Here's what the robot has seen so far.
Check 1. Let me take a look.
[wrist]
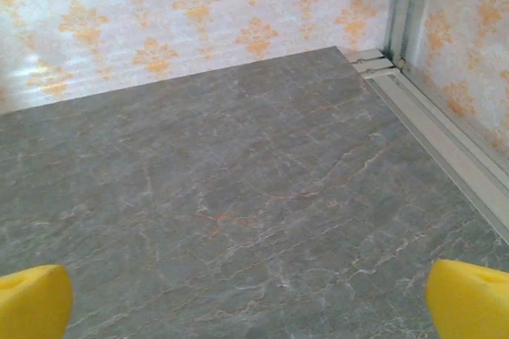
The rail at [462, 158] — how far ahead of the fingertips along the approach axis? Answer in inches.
9.5
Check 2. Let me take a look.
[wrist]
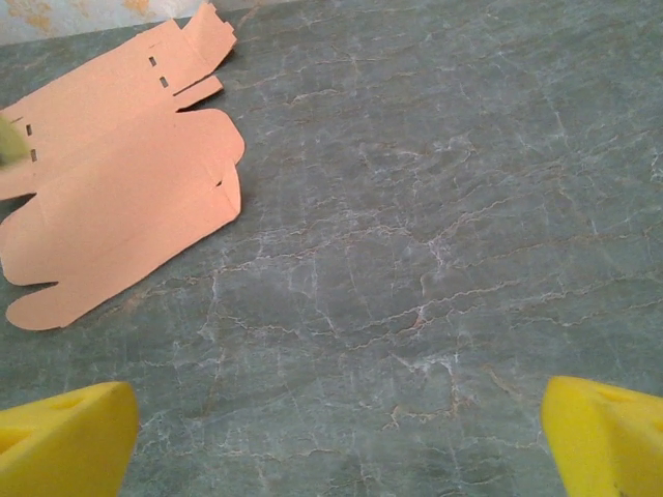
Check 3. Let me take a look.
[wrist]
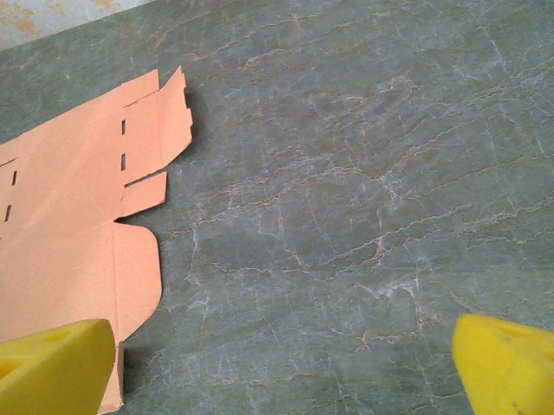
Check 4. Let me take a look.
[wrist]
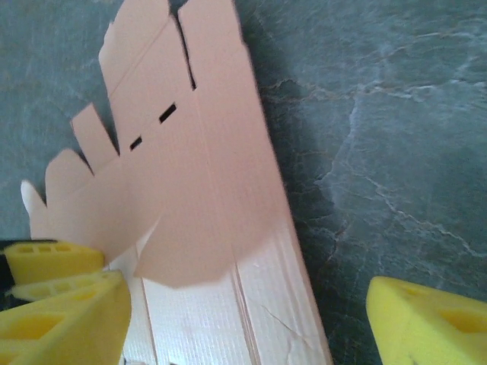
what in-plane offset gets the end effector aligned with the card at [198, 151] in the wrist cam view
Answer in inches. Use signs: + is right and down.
-1.1, -0.5
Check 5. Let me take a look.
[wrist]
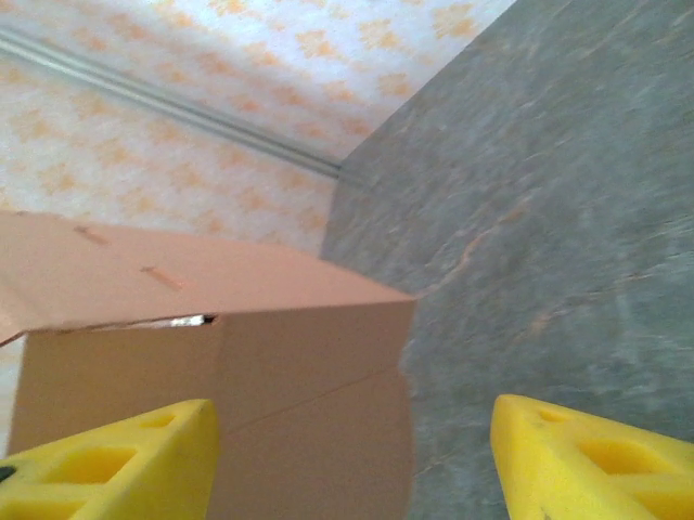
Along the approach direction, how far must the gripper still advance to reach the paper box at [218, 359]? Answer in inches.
1.2
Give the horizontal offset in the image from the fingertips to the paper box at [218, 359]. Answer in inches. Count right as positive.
-1.5
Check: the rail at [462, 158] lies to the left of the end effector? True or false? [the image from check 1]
false
